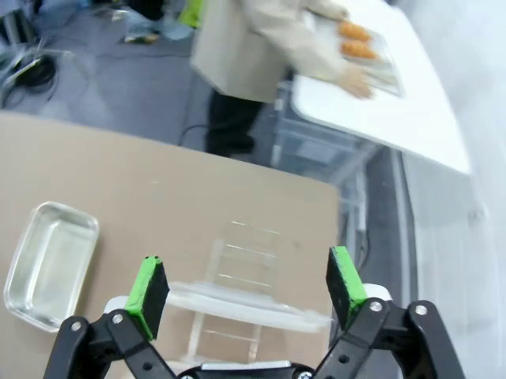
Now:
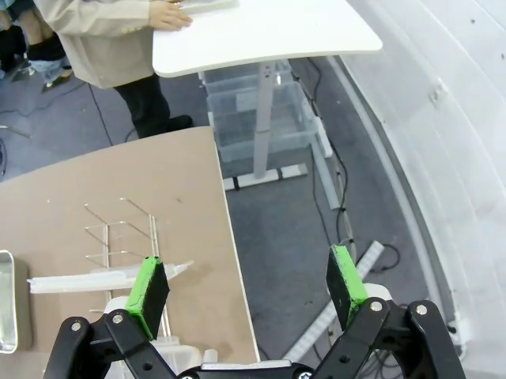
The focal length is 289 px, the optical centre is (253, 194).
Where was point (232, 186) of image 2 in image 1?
hidden
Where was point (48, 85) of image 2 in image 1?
[128, 39]
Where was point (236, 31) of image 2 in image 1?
[369, 103]
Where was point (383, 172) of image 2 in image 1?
[399, 262]
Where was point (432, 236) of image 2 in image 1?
hidden
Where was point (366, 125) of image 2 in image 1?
[400, 214]
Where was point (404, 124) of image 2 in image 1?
[435, 229]
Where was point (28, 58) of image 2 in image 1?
[125, 3]
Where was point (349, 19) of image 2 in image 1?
[450, 133]
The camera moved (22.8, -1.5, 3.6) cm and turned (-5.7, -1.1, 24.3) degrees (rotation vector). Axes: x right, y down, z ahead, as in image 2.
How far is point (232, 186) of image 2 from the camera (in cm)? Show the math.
In image 1: hidden, so can't triangulate
Depth by eye ≈ 146.0 cm
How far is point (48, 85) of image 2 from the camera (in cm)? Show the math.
In image 1: (128, 39)
Lens distortion: too large to triangulate
Depth by eye ≈ 175.9 cm
